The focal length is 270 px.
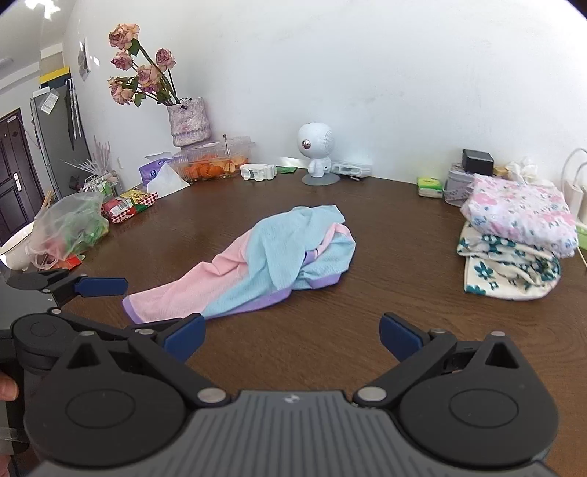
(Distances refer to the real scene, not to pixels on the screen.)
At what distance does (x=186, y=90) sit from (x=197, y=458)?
3.576 ft

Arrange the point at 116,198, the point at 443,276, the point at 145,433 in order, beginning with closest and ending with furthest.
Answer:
1. the point at 145,433
2. the point at 443,276
3. the point at 116,198

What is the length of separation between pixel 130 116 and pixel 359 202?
1523 millimetres

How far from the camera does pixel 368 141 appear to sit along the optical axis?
568mm

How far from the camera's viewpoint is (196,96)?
0.83 meters

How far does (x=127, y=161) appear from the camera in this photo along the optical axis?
161.3 cm

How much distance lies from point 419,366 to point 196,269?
0.33 metres

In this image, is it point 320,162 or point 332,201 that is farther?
point 320,162

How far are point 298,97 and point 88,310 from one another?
643 mm

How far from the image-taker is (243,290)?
0.32 m

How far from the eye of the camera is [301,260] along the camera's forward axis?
0.32 metres

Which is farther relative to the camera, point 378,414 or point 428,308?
point 428,308

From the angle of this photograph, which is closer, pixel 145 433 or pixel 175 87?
pixel 145 433

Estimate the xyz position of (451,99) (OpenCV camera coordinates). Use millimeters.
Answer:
(301, -284, 404)

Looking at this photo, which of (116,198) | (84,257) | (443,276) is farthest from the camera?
(116,198)

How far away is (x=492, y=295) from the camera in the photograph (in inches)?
9.87

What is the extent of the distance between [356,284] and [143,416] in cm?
28.8

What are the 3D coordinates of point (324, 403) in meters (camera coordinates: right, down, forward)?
(0.007, 0.035, 0.054)

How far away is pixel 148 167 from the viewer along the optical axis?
30.17 inches

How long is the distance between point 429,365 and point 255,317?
24.3 cm

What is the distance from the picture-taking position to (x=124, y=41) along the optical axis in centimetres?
47.0

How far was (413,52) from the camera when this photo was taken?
394 millimetres

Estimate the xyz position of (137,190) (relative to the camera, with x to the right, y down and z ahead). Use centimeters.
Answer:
(-45.0, -16.6, 68.7)
